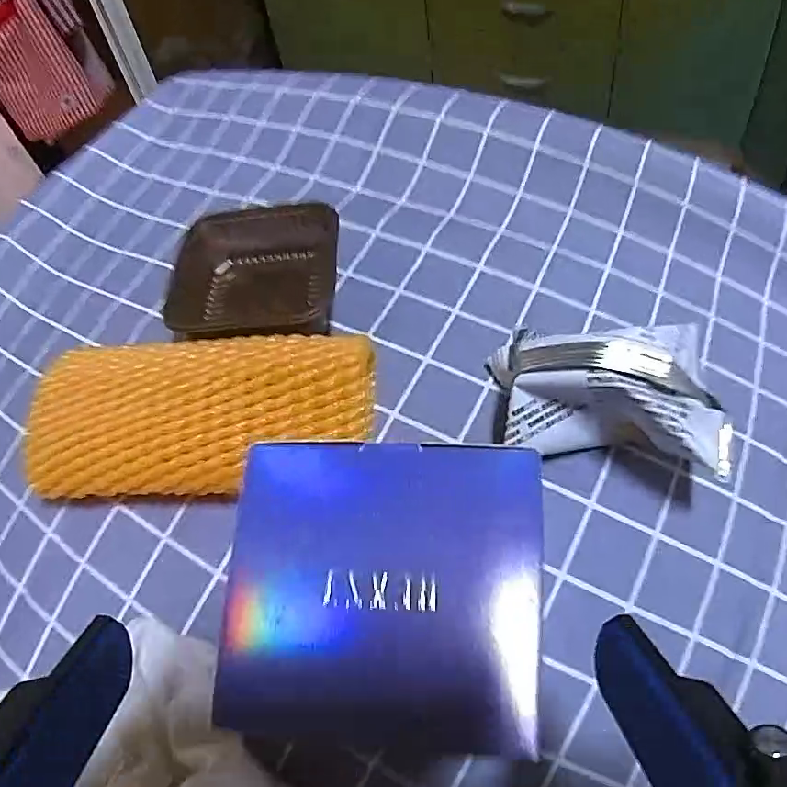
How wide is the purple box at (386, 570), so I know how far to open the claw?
Approximately 0.075 m
